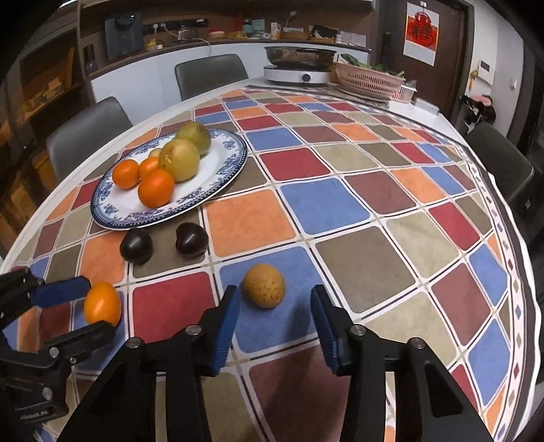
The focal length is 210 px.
(1) Between the small tan fruit near column 264, row 285 and the electric hotpot near column 299, row 64, what's closest to the camera? Reply in plain English.
Solution: Looking at the small tan fruit near column 264, row 285 and the electric hotpot near column 299, row 64, the camera sits closer to the small tan fruit.
(2) What distance is the checked cloth near column 374, row 190 from the camera at? Reply in plain English.
Solution: The checked cloth near column 374, row 190 lies at roughly 21.2 centimetres from the camera.
(3) Looking at this photo, what's the depth of the blue-and-white plate near column 217, row 185? Reply in plain English.
Solution: The blue-and-white plate near column 217, row 185 is at a depth of 19.4 centimetres.
